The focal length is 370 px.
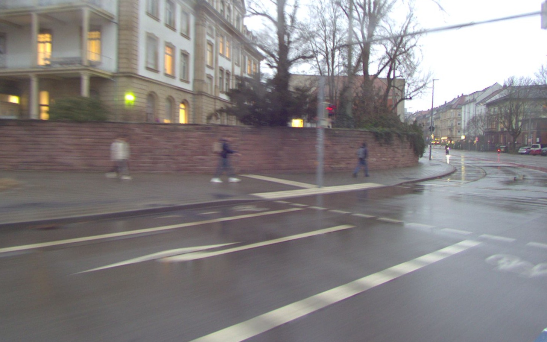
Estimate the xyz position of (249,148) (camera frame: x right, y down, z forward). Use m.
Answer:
(-1.17, -1.07, 18.12)

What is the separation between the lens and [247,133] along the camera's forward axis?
18012 mm

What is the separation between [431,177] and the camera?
19719 millimetres

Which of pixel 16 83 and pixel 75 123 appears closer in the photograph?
pixel 75 123

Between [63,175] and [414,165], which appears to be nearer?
[63,175]

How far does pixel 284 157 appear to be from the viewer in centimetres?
1906

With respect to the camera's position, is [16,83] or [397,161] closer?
[397,161]

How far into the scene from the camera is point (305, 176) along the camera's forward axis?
57.5 feet

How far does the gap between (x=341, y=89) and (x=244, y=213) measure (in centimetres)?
951

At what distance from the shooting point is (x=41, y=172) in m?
15.6

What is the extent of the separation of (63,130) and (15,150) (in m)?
2.25

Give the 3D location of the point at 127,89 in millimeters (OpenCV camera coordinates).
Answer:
(-11145, -5965, 27663)

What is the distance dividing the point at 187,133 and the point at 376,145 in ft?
39.3

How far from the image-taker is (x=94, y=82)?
92.4 feet

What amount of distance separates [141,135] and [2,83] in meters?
22.7

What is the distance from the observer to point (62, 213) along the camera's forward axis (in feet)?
25.4

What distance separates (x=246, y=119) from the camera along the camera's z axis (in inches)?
745

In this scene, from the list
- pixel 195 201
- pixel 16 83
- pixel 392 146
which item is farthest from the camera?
pixel 16 83

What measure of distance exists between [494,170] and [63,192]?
26765mm

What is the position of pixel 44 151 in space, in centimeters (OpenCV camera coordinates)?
(-998, -80, 1585)

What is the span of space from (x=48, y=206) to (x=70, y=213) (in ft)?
3.11

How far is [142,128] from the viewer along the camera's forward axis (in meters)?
16.4

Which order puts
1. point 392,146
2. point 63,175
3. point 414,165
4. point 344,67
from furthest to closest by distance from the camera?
point 414,165 > point 392,146 > point 344,67 > point 63,175
